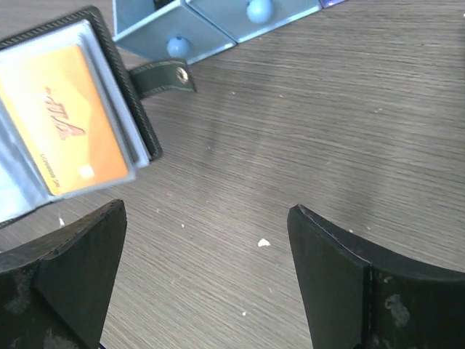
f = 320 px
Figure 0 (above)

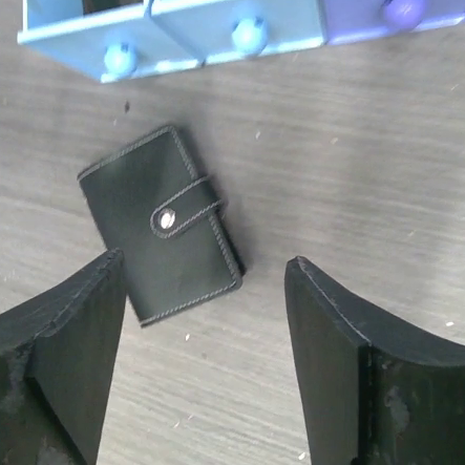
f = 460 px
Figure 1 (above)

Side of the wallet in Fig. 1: left.
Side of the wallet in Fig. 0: left.
